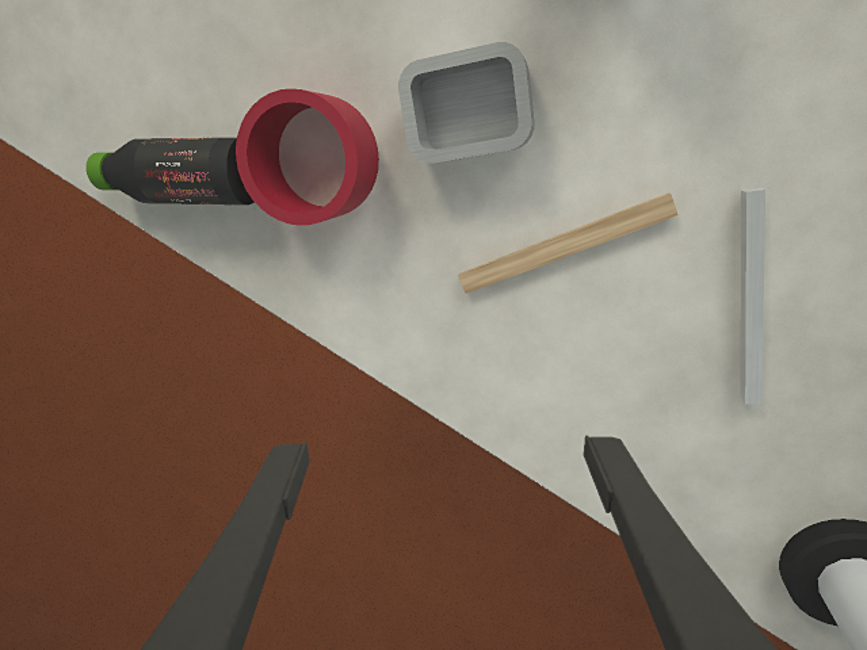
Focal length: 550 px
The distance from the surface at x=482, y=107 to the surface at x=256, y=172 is 17.3 centimeters.
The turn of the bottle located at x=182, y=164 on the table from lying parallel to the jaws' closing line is 1 degree.
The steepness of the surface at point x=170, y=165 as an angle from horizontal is 12 degrees.
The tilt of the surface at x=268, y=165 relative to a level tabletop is 90 degrees.
